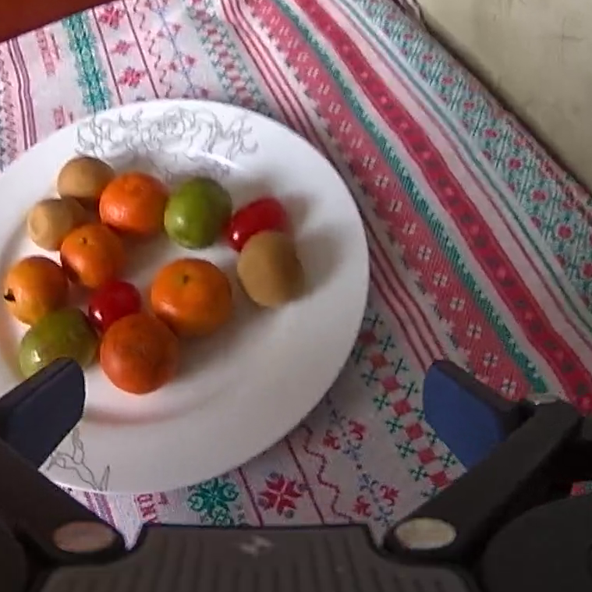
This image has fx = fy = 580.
From where the picture was taken, the green fruit at column 198, row 207 is about 25.4 cm away.
For the green fruit at column 198, row 207, the width is 2.8 cm.
